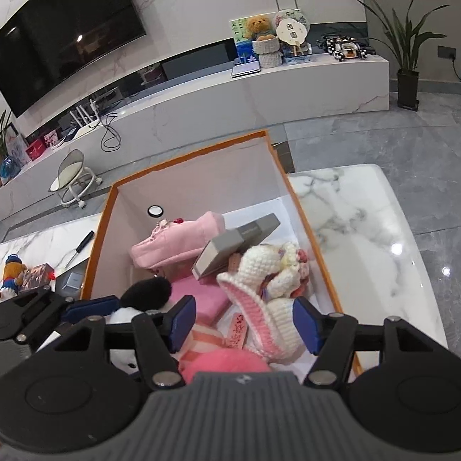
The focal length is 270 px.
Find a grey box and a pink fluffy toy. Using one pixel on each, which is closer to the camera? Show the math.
Grey box: pixel (235, 244), depth ≈ 24.7 cm
Pink fluffy toy: pixel (222, 361), depth ≈ 19.2 cm
Compare the depths: 19.2 < 24.7
Answer: pink fluffy toy
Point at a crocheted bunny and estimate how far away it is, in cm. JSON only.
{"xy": [271, 279], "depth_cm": 23.9}
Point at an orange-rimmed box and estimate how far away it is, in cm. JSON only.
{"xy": [193, 154], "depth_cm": 31.6}
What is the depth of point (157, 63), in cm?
128.8
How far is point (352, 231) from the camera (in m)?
0.33
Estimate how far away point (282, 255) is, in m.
0.25
